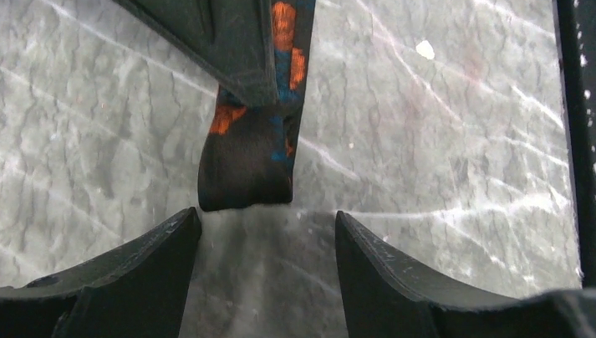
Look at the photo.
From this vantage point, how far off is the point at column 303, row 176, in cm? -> Approx. 16.4 cm
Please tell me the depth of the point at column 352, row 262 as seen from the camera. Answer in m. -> Approx. 0.112 m
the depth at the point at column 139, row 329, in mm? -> Approx. 84 mm
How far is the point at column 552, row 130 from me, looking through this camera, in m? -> Approx. 0.186 m
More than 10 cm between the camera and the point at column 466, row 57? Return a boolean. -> True
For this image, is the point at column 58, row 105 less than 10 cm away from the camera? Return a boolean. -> False
